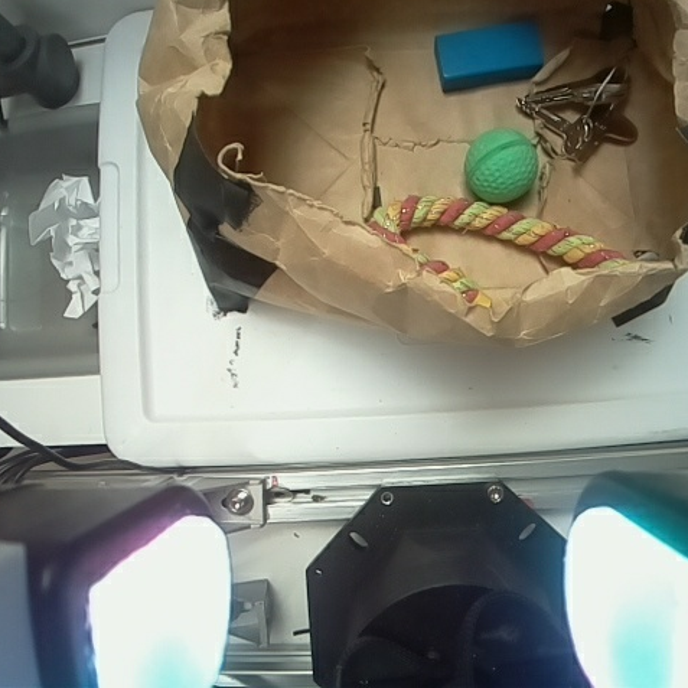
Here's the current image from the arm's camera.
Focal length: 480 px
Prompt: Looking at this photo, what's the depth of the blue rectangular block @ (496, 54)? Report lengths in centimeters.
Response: 27.5

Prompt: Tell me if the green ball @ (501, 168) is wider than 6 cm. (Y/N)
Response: N

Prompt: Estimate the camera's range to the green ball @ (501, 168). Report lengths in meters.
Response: 0.255

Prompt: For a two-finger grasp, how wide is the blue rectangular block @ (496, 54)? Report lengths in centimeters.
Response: 3.4

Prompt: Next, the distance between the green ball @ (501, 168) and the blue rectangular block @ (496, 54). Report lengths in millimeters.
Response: 81

